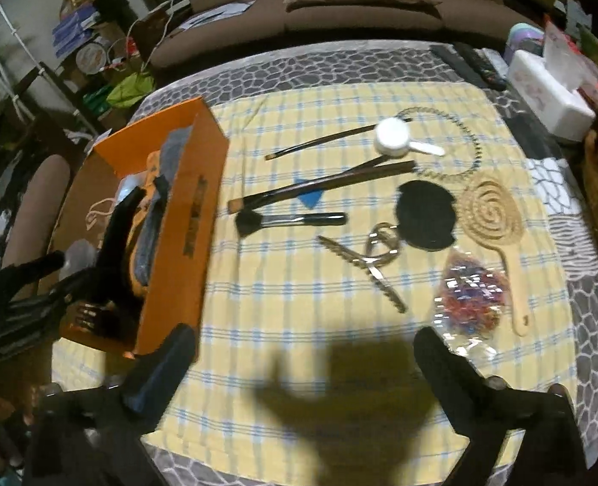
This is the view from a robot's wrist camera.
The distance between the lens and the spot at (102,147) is 32 cm.
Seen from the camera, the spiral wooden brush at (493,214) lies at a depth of 23 cm.
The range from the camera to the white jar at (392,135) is 28 cm.
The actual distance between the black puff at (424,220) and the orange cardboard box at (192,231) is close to 24 cm.
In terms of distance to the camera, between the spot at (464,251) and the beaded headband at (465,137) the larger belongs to the beaded headband at (465,137).
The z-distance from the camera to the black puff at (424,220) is 25 cm.
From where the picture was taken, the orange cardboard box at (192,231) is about 25 cm away.
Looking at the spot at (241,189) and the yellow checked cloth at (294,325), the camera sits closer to the yellow checked cloth at (294,325).
